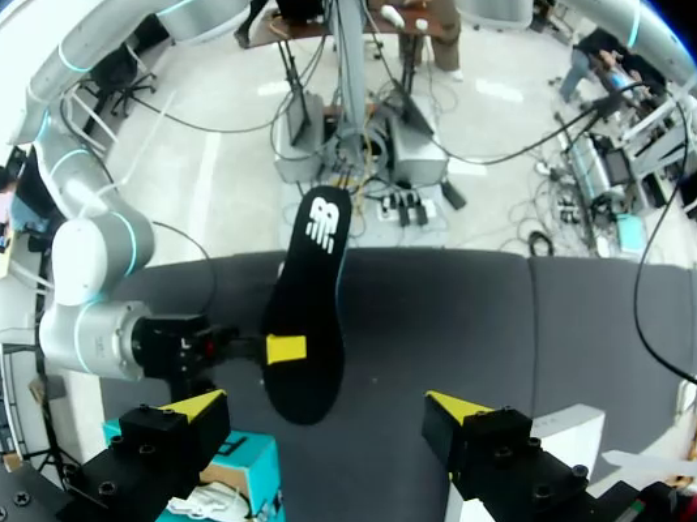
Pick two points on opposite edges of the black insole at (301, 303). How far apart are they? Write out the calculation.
Actual size ≈ 6.9 cm
Opposite edges: (268, 302), (335, 306)
Size in pixels = √((335 - 268)² + (306 - 302)²) = 67 px
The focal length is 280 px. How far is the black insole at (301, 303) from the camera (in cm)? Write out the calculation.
Distance from the camera = focal length · actual size / size in pixels = 280 · 6.9 / 67 = 28.8 cm
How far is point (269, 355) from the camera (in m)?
0.251
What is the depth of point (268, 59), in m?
1.688
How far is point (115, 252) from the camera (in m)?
0.267
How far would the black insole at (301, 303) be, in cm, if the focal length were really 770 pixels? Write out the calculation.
Distance from the camera = focal length · actual size / size in pixels = 770 · 6.9 / 67 = 79.3 cm
